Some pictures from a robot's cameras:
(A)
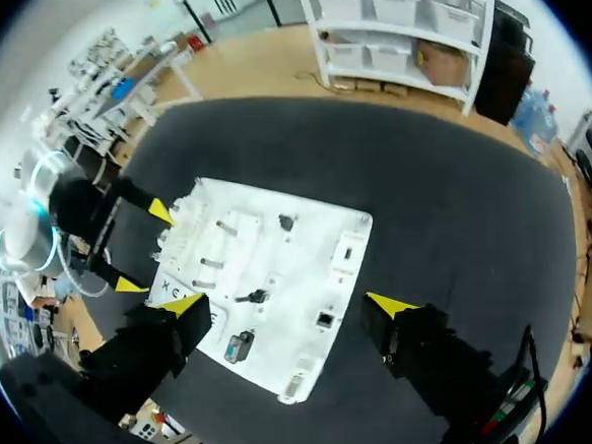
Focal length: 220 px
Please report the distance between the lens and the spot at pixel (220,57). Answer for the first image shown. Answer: Looks like 206.7 centimeters.
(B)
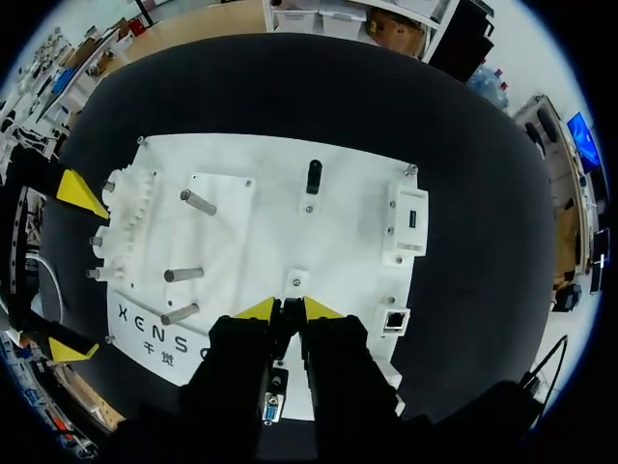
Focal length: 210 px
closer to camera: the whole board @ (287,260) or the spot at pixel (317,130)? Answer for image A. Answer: The whole board @ (287,260) is nearer the lens.
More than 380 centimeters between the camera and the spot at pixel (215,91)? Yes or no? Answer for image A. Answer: no
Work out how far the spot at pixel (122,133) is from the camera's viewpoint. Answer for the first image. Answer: It's 137.0 centimeters away.
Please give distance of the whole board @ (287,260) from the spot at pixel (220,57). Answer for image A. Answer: Looks like 300.6 centimeters.
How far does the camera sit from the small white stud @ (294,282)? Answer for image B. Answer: Roughly 14.2 centimeters.
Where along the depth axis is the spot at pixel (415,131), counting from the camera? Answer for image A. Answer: Estimated at 27.8 centimeters.
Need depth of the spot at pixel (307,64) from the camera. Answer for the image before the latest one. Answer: Roughly 150.1 centimeters from the viewpoint.
